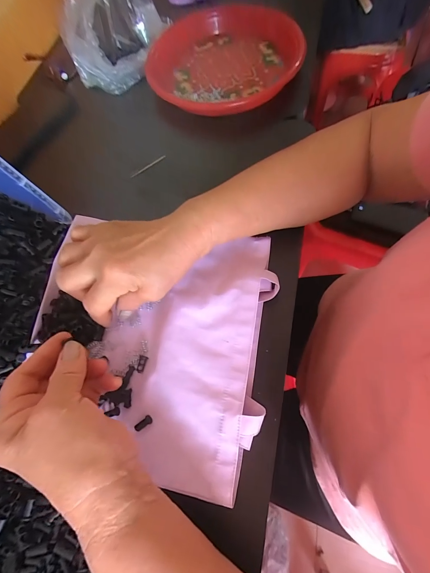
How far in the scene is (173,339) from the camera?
0.27m

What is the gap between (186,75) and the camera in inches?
17.34

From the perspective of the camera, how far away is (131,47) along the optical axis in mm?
474

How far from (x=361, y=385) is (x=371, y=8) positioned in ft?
3.60

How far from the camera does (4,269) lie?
322 mm

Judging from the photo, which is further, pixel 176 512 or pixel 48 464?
pixel 176 512

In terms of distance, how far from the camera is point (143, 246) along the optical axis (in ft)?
0.78

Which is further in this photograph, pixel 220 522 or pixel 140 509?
pixel 220 522

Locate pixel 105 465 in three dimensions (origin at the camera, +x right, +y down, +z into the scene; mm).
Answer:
(-69, 116, 177)

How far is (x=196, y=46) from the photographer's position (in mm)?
459

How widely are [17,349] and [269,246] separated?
0.28 metres

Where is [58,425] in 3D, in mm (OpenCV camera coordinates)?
(-98, 88, 176)

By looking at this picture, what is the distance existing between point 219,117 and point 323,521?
0.61 meters

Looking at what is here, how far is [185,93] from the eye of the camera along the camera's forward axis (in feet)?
1.41

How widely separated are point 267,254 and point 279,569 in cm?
89.7

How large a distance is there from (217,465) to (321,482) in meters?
0.22

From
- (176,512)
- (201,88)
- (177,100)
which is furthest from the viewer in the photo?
(201,88)

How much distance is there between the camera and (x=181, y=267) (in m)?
0.25

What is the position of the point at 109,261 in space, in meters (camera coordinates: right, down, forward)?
(-0.084, -0.020, 0.225)

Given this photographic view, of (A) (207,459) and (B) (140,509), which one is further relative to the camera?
(A) (207,459)

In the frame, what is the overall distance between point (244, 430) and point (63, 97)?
1.840 ft

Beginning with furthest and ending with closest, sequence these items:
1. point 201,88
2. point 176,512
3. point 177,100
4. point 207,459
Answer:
point 201,88
point 177,100
point 207,459
point 176,512

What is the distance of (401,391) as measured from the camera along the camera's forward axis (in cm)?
19.4
